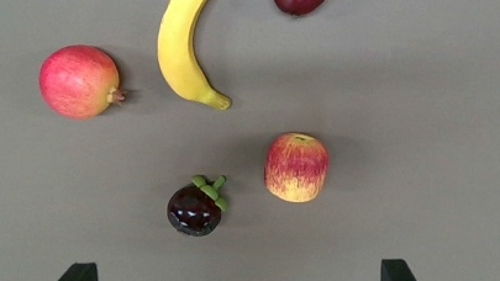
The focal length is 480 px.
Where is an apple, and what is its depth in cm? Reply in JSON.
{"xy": [296, 166], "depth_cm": 49.7}
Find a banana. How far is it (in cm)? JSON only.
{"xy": [190, 25], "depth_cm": 49.2}
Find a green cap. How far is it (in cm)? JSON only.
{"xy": [221, 203], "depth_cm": 54.9}
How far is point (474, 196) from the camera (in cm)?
56.3
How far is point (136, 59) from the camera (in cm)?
53.5
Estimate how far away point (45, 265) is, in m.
0.612
